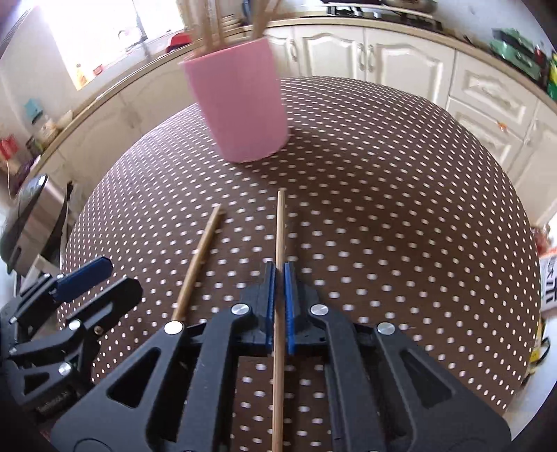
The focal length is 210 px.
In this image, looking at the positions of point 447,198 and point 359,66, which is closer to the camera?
point 447,198

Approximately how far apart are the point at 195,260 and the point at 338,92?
27.4cm

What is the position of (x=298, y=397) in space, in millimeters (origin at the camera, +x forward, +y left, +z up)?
(84, -10, -99)

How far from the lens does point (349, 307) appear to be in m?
0.110

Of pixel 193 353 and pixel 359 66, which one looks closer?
pixel 193 353

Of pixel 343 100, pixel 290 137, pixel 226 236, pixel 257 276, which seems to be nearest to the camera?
pixel 257 276

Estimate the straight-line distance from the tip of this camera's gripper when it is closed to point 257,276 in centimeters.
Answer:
1.6

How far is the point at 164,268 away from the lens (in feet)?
0.481

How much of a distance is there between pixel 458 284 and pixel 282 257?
0.396 ft

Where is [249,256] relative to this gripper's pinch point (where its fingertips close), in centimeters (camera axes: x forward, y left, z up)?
(1.3, 2.2, 0.8)

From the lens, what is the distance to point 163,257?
0.153 metres

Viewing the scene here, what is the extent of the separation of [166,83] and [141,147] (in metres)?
0.930

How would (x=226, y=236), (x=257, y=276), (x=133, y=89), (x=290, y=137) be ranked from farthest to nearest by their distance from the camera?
(x=133, y=89) > (x=290, y=137) > (x=226, y=236) > (x=257, y=276)

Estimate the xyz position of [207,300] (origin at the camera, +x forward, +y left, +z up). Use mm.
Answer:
(127, 48, -57)

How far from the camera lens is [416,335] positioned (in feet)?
0.294

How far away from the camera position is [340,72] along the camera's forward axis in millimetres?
883

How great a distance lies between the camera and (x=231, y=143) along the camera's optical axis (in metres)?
0.186

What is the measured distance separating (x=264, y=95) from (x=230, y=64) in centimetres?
4.1

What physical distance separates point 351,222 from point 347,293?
0.166 ft

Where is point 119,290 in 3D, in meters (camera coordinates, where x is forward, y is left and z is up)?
(0.087, 0.087, -0.042)

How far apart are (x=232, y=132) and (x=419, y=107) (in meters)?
0.241

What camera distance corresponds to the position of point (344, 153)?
0.603ft

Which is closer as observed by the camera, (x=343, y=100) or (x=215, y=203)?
(x=215, y=203)

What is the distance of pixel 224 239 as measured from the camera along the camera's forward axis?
0.154 meters

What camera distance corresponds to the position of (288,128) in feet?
0.731

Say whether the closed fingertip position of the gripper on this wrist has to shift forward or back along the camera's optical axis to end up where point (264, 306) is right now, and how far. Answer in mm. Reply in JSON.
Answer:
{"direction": "back", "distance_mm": 45}

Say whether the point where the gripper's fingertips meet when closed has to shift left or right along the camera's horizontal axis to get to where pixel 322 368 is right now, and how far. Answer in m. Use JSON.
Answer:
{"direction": "right", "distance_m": 0.022}
